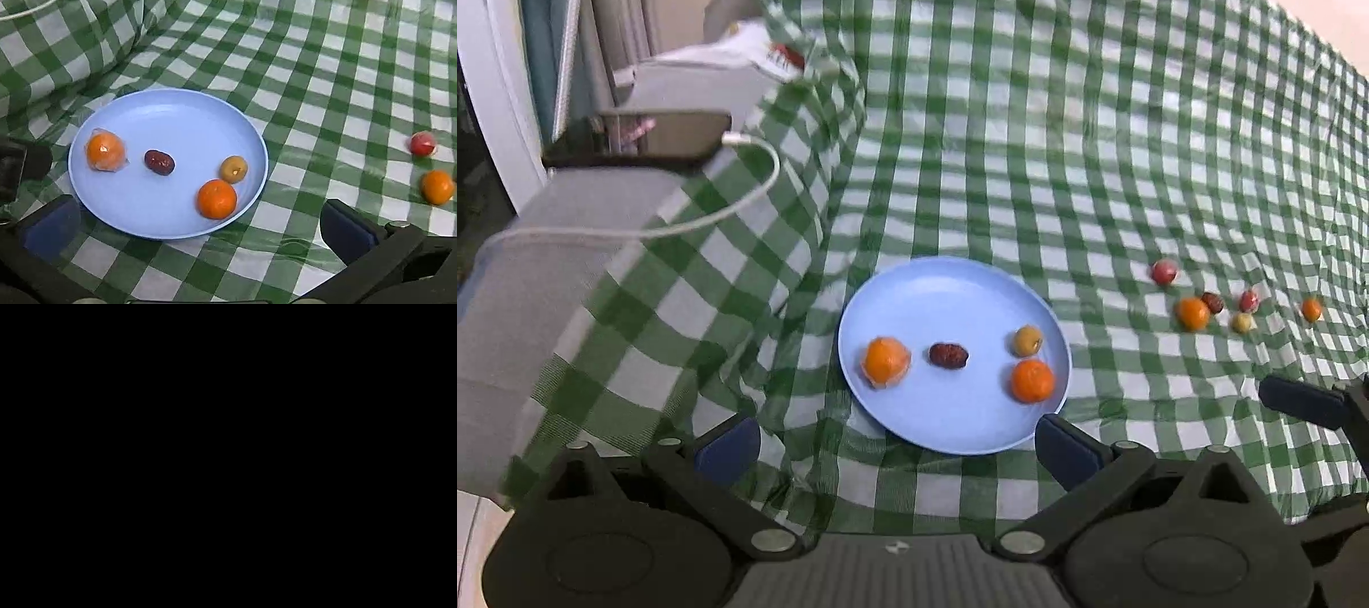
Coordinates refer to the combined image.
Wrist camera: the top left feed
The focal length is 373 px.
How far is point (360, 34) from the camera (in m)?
0.569
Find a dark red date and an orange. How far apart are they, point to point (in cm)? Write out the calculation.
Dark red date: pixel (158, 161), depth ≈ 36.6 cm
Orange: pixel (216, 199), depth ≈ 32.7 cm
Gap across the image ≈ 6.3 cm
Depth gap = 36.6 − 32.7 = 3.9 cm
Total distance = √(gap across the image² + depth gap²) = √(6.3² + 3.9²) = 7.4 cm
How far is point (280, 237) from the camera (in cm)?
32.4
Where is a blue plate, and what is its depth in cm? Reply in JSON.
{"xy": [174, 103], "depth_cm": 43.8}
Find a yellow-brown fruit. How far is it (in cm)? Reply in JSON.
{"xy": [234, 169], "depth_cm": 36.0}
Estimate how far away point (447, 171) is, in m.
0.379
